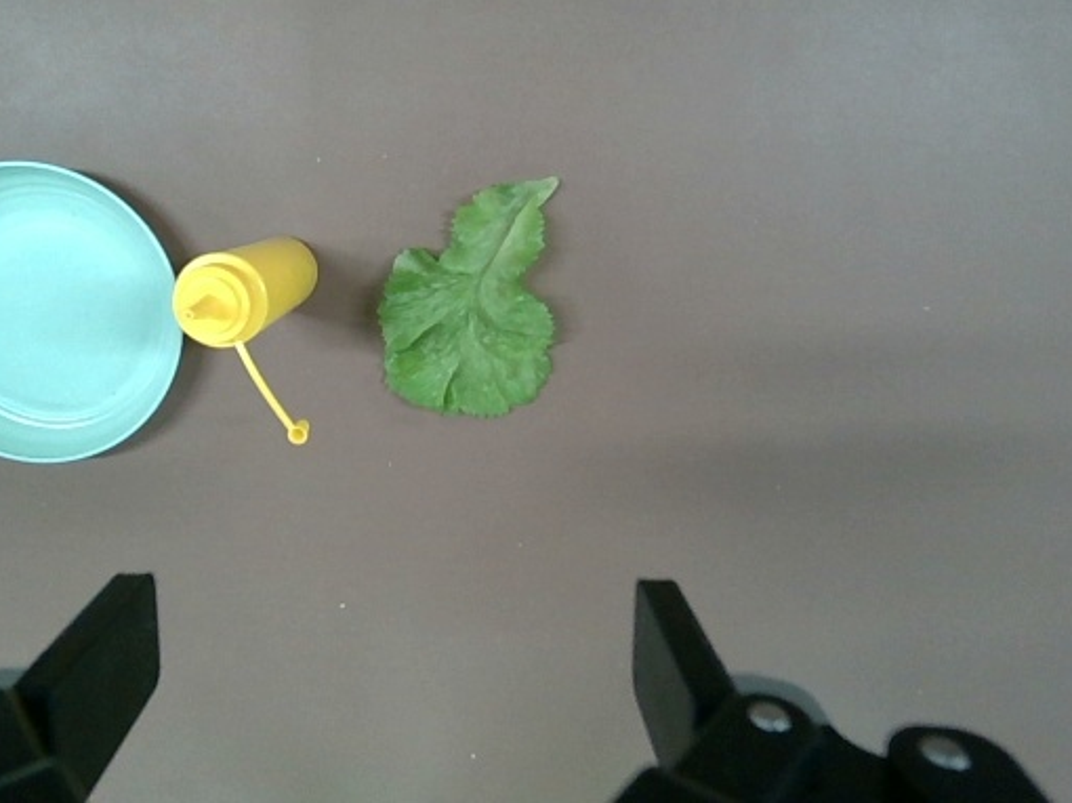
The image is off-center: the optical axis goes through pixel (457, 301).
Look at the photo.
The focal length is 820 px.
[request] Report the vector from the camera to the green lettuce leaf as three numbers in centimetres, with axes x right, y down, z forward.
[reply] [1.0, 0.7, 53.2]
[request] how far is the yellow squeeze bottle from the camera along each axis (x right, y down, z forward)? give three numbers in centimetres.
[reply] [-10.2, -0.4, 39.2]
